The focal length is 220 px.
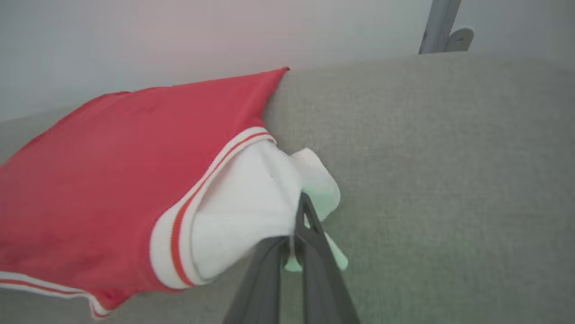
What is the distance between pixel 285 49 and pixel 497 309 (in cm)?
38.8

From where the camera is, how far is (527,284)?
0.129m

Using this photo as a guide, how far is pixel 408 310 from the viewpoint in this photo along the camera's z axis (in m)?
0.134

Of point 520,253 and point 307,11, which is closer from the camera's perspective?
point 520,253

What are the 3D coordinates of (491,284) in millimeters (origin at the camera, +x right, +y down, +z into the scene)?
(129, 77, 132)

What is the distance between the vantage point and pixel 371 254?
15.3 cm

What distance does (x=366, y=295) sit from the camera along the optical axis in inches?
5.63

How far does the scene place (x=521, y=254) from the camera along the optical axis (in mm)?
136

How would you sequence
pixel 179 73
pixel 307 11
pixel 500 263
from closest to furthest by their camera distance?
1. pixel 500 263
2. pixel 307 11
3. pixel 179 73

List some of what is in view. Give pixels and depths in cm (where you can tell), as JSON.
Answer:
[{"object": "garment", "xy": [112, 170]}, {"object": "grey metal post", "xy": [440, 24], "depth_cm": 36.9}]

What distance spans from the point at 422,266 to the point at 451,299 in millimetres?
23

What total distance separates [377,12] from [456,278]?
341mm

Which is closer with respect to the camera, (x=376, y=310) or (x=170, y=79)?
(x=376, y=310)

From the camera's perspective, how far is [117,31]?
1.146ft

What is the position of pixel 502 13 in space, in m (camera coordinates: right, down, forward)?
(0.361, -0.246, 0.344)

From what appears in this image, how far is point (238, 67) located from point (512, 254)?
1.370ft

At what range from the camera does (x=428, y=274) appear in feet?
0.456

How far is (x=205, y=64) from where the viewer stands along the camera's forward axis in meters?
0.395
